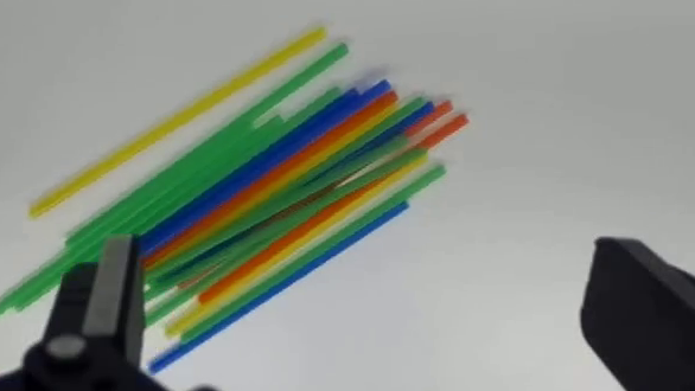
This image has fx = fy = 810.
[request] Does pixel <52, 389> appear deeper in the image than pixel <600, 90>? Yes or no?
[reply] no
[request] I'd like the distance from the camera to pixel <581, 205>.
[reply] 68.9 centimeters.
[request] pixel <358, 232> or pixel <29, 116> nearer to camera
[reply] That's pixel <29, 116>.
